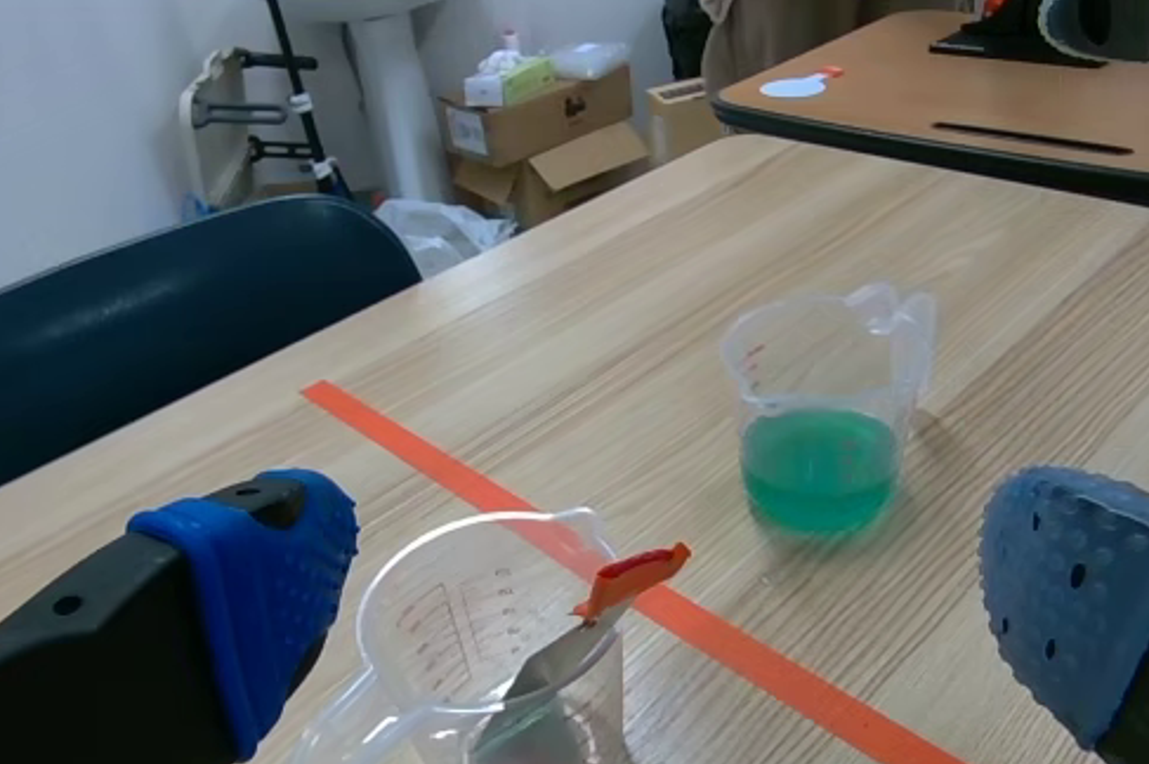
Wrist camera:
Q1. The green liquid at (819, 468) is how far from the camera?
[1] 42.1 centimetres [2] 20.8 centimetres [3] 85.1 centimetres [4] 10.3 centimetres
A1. 1

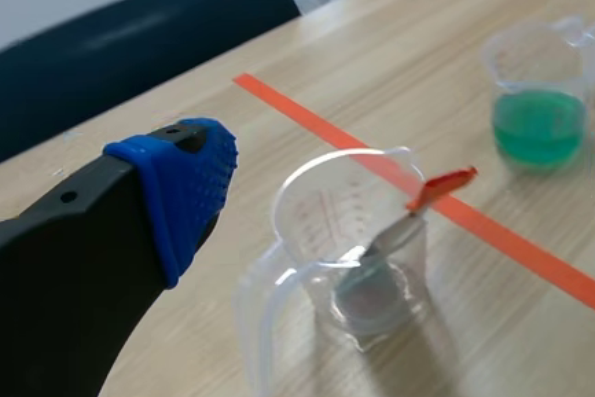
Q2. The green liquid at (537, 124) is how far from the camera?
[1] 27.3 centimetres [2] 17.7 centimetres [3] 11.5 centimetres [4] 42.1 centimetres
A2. 4

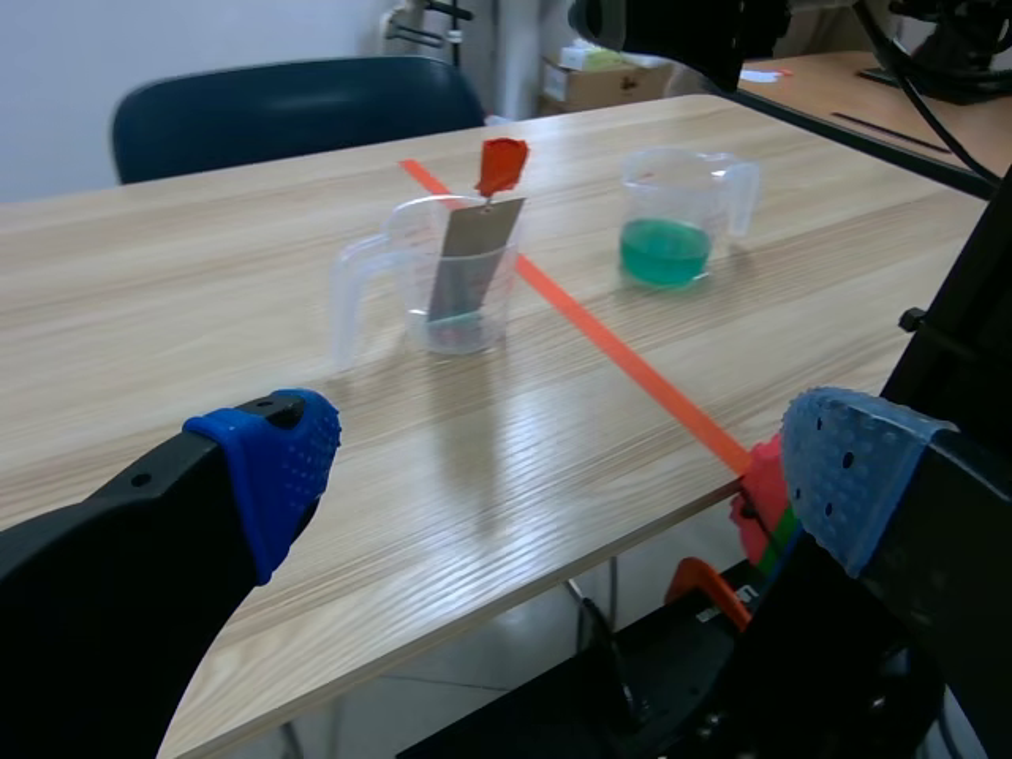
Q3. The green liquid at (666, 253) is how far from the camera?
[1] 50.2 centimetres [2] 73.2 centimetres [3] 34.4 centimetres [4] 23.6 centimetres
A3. 1

